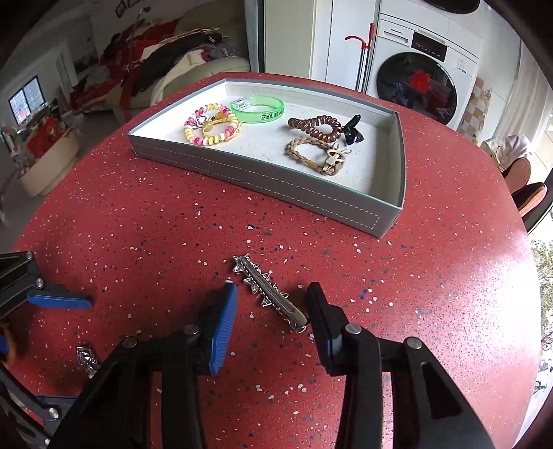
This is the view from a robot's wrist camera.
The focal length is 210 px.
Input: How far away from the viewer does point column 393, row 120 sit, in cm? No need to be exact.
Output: 23 centimetres or so.
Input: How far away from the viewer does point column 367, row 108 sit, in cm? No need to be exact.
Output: 24 centimetres or so.
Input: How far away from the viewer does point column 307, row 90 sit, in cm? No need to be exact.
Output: 26 centimetres or so.
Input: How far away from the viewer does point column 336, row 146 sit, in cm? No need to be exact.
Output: 20 centimetres or so.
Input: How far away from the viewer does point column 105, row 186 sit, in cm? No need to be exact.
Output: 19 centimetres or so.
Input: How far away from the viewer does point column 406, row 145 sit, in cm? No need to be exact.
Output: 24 centimetres or so.
